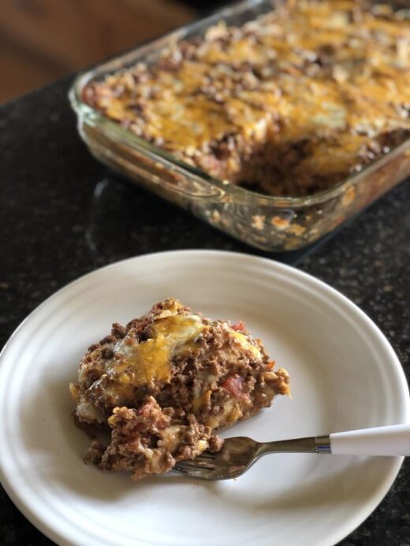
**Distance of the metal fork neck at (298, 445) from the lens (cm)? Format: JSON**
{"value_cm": 64.0}

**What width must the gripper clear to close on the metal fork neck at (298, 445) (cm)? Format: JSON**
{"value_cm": 0.9}

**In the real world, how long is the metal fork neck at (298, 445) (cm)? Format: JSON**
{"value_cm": 4.2}

